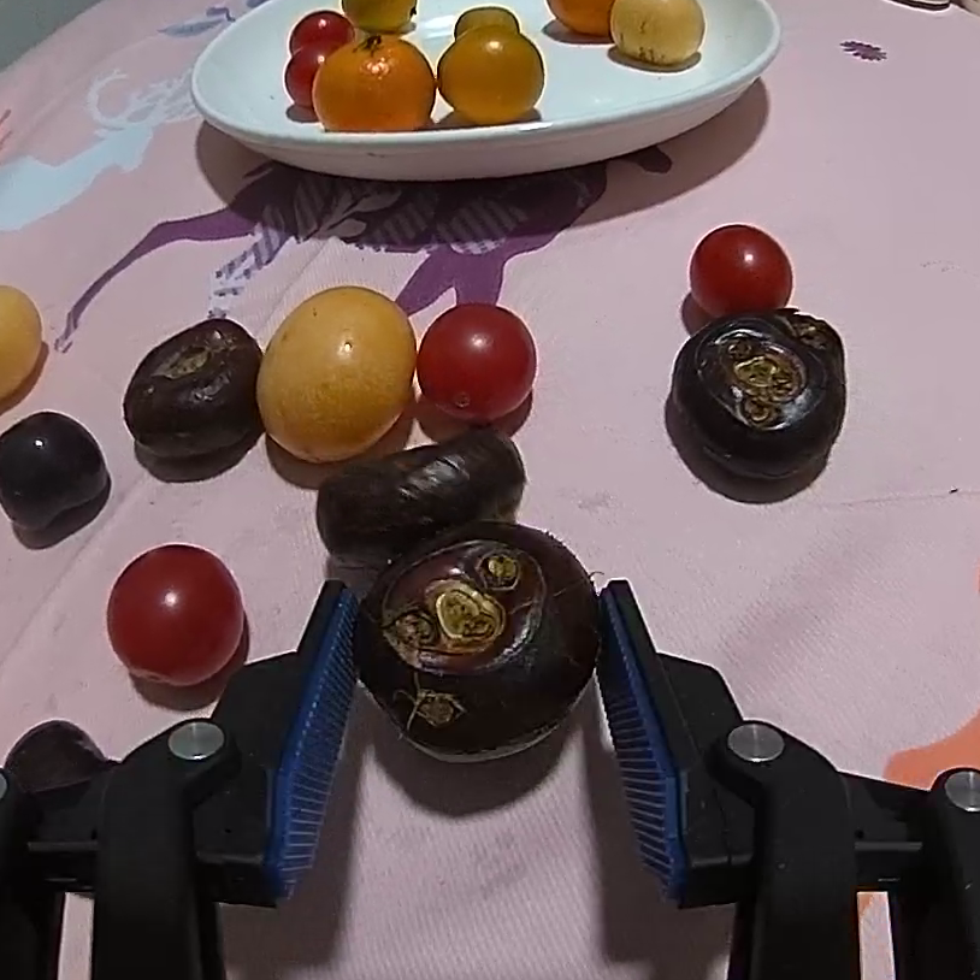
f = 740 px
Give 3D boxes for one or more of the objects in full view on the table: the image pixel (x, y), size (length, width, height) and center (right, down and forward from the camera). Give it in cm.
- dark brown oblong fruit: [192, 397]; [4.0, 3.3, 2.0]; [-7.6, -2.2, 18.5] cm

